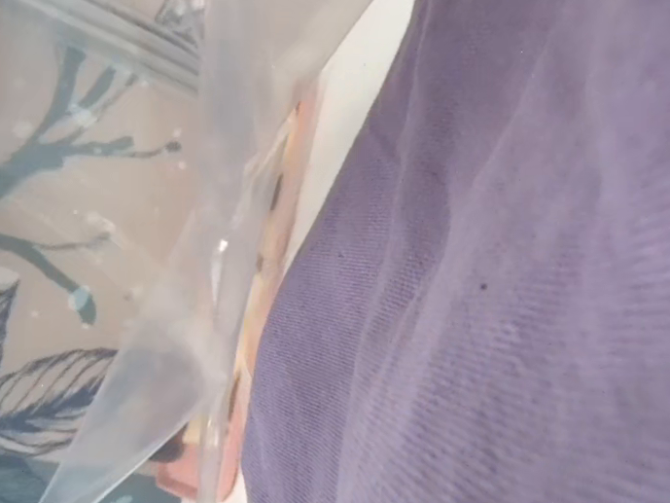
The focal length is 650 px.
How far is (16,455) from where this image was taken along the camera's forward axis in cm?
70.2

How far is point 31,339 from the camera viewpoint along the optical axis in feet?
2.421

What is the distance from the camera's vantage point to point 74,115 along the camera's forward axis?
82.3cm

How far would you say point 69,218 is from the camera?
0.789 meters

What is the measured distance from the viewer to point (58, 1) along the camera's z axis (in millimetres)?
832
